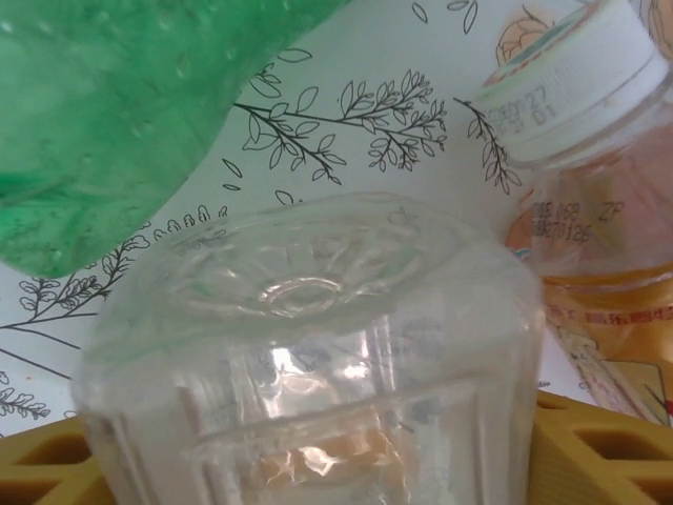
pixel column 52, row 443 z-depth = 0.07 metres.
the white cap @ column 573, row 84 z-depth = 0.07 metres.
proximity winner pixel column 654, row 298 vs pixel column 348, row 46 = Pixel column 654, row 298.
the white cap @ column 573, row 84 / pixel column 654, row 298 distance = 0.04 metres.
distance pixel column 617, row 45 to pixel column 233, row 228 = 0.08 metres.
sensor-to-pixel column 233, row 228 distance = 0.10 metres.
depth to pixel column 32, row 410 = 0.10 metres.
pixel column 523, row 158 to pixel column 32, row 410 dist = 0.12 metres.
